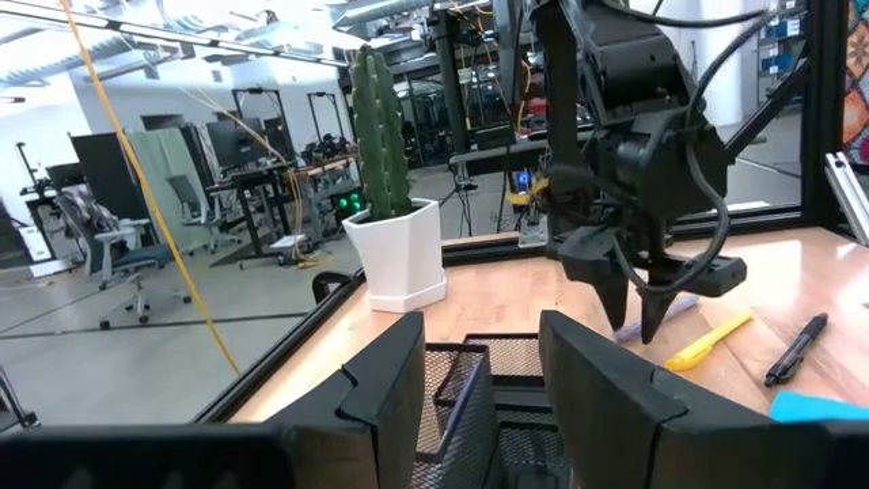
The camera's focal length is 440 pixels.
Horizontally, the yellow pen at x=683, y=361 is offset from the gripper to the right.
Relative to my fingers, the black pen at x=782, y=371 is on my right.
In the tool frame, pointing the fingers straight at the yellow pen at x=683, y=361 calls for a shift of 8.4 inches right and 7.0 inches down.
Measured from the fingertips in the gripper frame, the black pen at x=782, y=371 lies 10.7 inches right, 6.3 inches down and 8.1 inches forward.
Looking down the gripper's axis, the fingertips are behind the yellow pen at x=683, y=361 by 9.6 inches.
